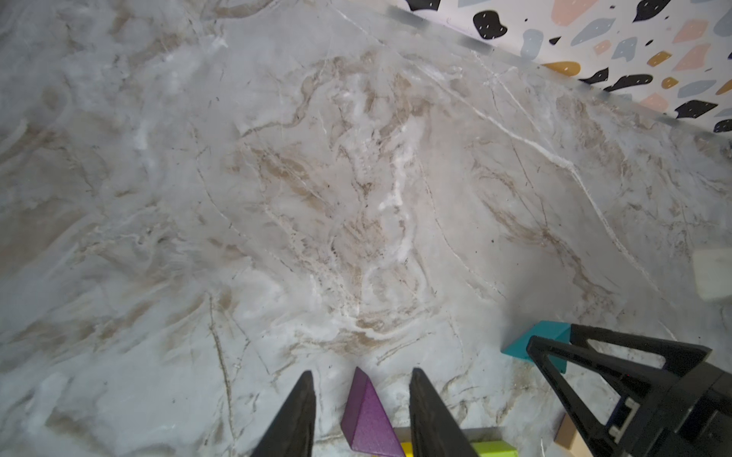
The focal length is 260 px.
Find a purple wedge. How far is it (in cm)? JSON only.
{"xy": [368, 419], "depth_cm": 16.6}
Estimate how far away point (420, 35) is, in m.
0.283
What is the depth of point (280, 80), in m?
0.226
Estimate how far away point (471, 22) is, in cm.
32.2
